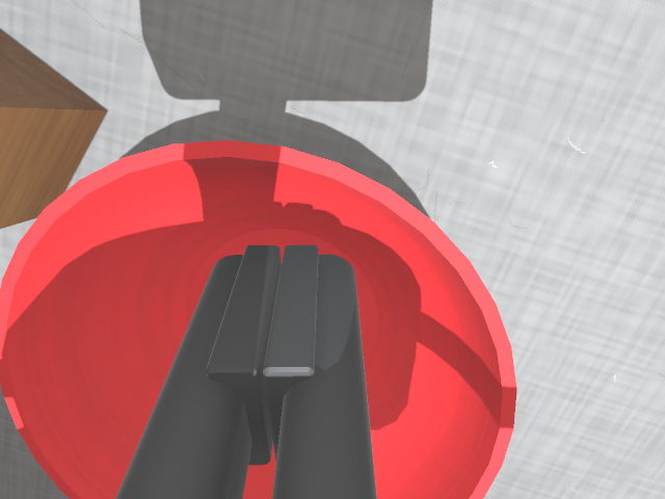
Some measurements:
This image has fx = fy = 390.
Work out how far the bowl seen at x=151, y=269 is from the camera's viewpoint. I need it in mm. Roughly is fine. 119 mm
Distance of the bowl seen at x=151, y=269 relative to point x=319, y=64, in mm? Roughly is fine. 78 mm
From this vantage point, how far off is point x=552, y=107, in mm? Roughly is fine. 109 mm
